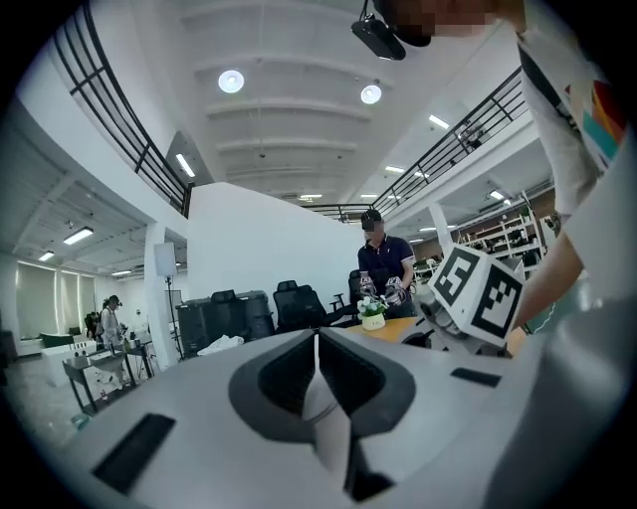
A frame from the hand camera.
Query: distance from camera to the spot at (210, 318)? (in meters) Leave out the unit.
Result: 1.78
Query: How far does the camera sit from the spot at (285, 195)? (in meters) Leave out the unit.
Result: 8.19
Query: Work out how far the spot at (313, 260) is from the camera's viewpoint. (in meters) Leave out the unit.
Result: 3.20
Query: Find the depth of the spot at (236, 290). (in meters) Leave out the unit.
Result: 2.68
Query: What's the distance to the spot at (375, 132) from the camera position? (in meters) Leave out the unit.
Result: 4.62
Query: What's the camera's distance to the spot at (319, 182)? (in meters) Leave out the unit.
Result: 7.76
